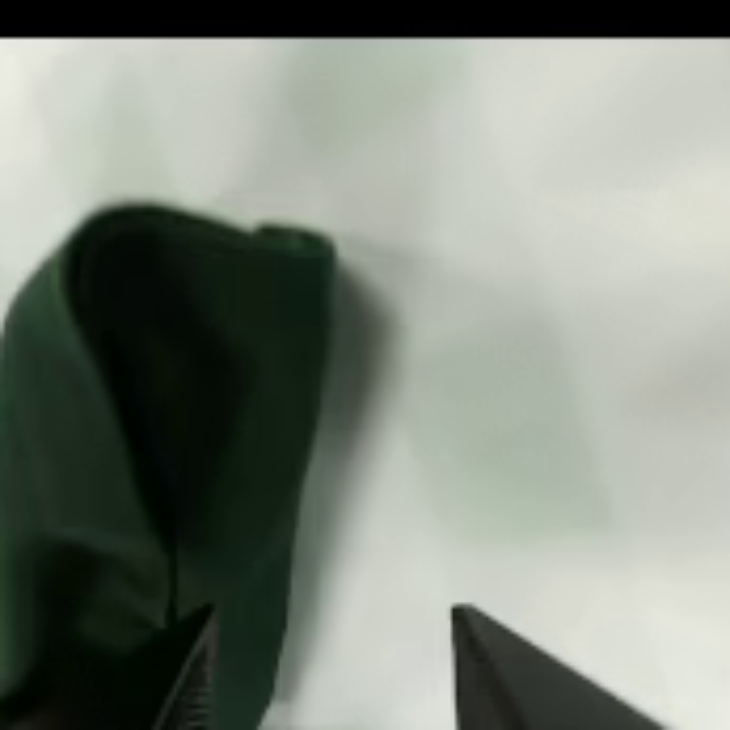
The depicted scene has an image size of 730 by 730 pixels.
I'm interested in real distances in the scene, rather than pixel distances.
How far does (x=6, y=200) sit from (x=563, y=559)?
0.625 feet

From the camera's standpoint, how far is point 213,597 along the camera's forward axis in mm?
214

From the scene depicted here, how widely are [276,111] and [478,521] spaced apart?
0.099 meters

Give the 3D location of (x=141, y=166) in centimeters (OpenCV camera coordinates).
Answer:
(-5.6, -4.9, 24.3)

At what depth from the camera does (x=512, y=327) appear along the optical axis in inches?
7.52

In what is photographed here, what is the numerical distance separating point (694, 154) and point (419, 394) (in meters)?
0.074

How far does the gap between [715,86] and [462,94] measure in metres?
0.046

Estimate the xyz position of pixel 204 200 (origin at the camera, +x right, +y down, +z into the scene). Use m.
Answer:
(-0.038, -0.039, 0.233)

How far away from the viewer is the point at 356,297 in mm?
212

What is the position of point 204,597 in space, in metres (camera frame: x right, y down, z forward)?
(-0.036, 0.052, 0.212)

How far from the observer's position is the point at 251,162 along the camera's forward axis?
0.220m

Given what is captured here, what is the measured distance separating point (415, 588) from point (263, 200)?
0.318 feet

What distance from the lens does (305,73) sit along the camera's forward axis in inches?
8.07

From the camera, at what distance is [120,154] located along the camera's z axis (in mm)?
247

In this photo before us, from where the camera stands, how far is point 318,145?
208 mm

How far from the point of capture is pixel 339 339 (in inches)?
8.59

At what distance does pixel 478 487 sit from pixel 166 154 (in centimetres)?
11.0

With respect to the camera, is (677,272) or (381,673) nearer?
(677,272)

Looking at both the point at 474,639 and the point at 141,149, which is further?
the point at 141,149

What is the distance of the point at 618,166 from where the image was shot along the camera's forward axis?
17.0cm

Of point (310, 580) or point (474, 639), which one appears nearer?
point (474, 639)
